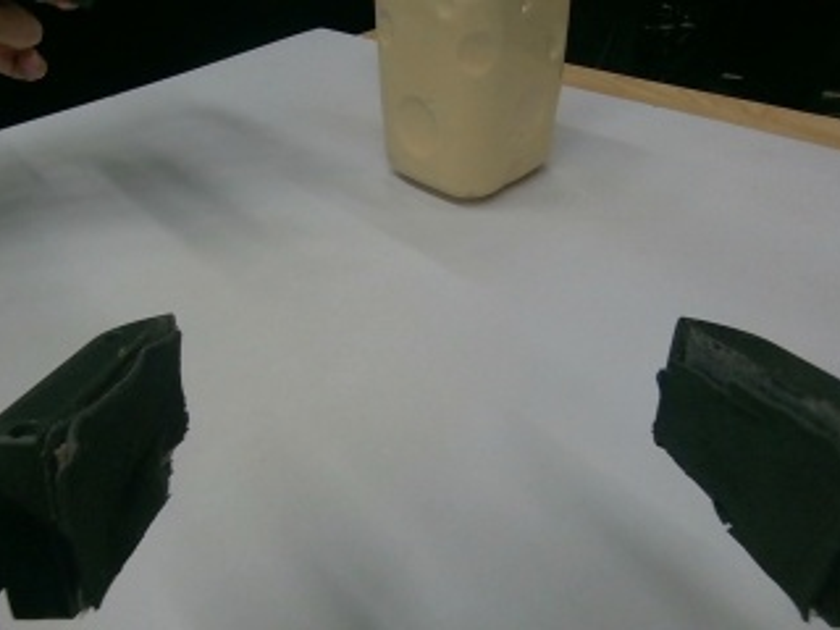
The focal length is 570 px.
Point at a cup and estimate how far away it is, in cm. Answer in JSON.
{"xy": [476, 90], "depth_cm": 27.9}
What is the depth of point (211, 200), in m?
0.36
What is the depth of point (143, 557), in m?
0.18
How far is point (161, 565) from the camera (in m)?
0.18
